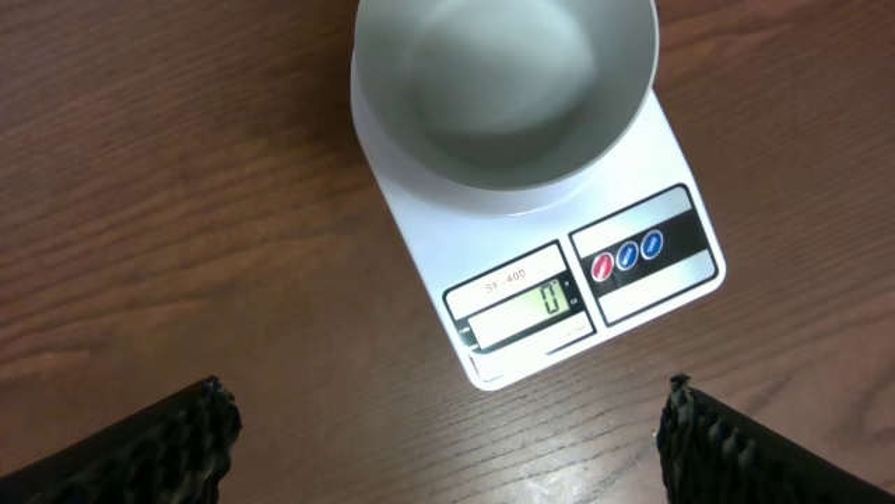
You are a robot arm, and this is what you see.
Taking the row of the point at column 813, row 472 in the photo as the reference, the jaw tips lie above it.
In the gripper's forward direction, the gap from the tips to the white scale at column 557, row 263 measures 14 centimeters.
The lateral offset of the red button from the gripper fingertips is 8 centimeters right.
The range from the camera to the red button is 24 centimeters.
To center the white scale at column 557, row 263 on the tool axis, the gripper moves 6 centimeters right and 4 centimeters down.
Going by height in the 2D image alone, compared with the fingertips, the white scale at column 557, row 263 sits higher.
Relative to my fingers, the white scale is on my right.
